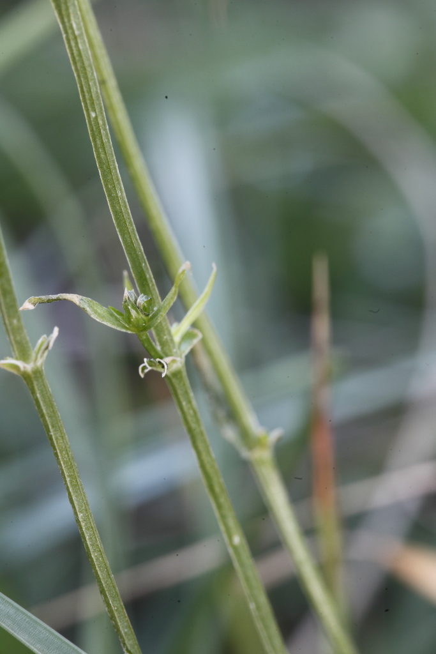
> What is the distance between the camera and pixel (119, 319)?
The depth is 9.4 cm.
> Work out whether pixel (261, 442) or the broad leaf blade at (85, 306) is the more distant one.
Pixel (261, 442) is the farther one.
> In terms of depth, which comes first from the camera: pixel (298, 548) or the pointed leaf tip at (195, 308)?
The pointed leaf tip at (195, 308), it seems.
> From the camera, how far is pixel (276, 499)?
The depth is 13.0 cm.
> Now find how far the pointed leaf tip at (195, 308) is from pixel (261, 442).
Around 3.4 cm, point to point.
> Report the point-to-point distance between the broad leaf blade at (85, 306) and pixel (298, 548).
The distance is about 6.2 cm.
